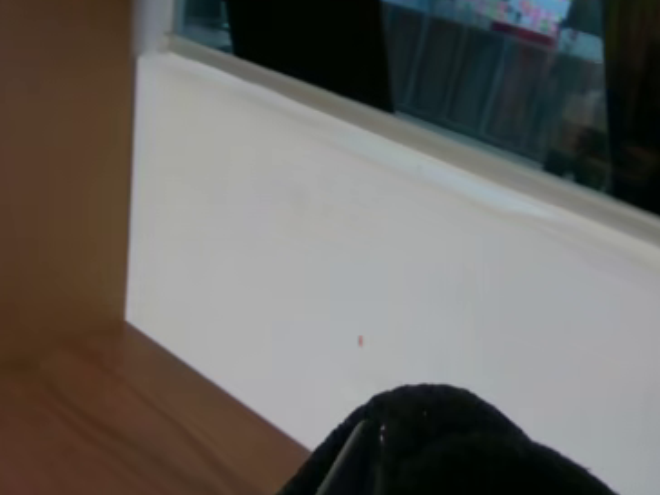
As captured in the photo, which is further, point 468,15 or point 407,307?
point 407,307

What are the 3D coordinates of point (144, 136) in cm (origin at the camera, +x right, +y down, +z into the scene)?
(-21.3, -12.9, 70.7)

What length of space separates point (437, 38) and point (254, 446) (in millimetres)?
467

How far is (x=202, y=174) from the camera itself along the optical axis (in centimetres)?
66.4

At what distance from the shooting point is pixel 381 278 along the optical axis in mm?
553

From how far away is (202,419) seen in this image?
689mm

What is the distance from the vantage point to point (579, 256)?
435mm

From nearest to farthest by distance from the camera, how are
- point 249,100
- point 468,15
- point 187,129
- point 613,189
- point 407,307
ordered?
1. point 613,189
2. point 468,15
3. point 407,307
4. point 249,100
5. point 187,129

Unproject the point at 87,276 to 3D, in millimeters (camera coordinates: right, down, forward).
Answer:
(-290, 35, 746)

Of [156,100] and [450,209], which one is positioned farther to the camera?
[156,100]

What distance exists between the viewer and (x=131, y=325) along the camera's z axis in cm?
81.6

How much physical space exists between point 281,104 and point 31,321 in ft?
1.29

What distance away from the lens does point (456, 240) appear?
495mm

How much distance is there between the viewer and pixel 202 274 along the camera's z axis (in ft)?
2.32

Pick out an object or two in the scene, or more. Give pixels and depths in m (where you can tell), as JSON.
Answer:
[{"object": "black knit", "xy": [477, 486]}, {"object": "white wall", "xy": [532, 316], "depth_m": 0.469}]

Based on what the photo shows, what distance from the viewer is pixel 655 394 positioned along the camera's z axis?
424mm

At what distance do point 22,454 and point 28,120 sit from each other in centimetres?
32.8

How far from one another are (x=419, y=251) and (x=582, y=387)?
177mm
